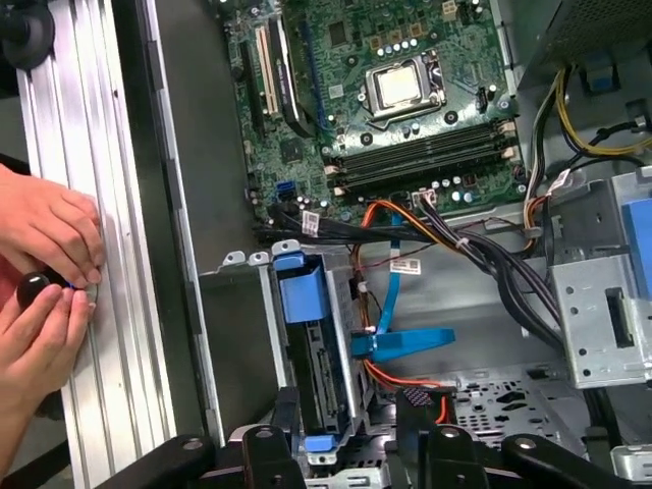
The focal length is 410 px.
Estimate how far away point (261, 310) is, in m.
0.378
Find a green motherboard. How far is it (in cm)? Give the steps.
Location: (372, 99)
Edge pixels: (240, 115), (509, 93)
Apparent size = sqrt((509 - 240)^2 + (115 - 93)^2) = 270 px
Physical size: about 24.8 cm
Depth = focal length * physical size / apparent size = 410 * 24.8 / 270 = 37.7 cm
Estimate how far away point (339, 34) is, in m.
0.376
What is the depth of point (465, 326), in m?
0.364
